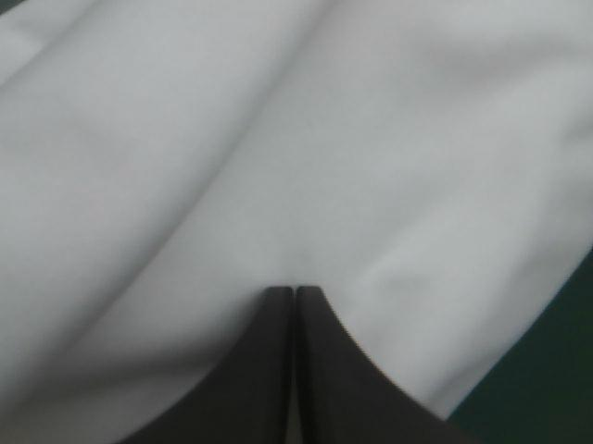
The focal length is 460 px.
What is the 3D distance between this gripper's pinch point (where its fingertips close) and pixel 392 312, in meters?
0.032

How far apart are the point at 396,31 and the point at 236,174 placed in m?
0.064

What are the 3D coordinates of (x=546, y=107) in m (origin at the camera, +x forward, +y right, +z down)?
(0.157, 0.086, -0.031)

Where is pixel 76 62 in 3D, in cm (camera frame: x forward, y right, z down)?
(8.9, -4.2, -2.6)

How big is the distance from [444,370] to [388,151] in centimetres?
7.0

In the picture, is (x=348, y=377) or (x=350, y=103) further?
(x=350, y=103)

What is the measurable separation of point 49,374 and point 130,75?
2.60 inches

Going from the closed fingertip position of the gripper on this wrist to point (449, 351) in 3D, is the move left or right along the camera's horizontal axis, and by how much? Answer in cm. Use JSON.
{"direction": "right", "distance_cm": 4.7}

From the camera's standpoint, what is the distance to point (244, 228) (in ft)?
0.384

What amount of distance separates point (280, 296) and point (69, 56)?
0.220ft

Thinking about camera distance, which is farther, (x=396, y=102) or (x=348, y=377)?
(x=396, y=102)

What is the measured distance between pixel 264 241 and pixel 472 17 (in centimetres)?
9.5

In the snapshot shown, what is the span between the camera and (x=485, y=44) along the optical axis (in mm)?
145

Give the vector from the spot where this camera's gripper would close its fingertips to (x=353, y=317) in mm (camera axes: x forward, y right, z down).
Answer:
(12, 16, 3)

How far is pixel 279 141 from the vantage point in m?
0.120

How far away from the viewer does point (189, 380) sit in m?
0.113

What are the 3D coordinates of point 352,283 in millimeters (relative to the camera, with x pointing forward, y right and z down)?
(131, 17, 24)

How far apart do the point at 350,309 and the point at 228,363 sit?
0.190 ft

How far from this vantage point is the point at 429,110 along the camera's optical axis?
0.459ft

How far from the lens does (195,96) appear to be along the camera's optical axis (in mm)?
98

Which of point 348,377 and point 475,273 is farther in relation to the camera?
point 475,273

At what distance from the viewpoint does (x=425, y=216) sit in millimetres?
140

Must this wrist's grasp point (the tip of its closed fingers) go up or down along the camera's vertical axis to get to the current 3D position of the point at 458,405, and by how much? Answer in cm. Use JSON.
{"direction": "down", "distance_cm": 3.5}

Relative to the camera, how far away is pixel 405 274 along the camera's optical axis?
0.450 ft

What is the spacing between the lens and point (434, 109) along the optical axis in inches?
5.53
